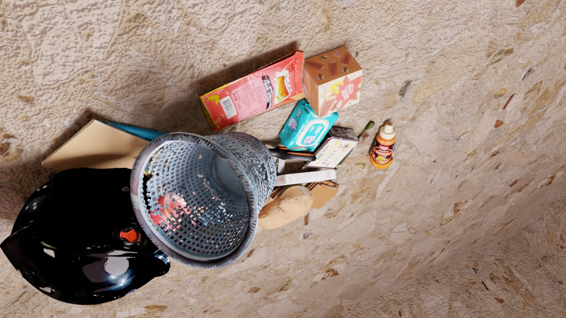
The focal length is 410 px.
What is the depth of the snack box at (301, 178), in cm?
106.2
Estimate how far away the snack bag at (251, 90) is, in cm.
76.4
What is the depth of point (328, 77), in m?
0.770
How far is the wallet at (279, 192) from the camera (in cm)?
114.6
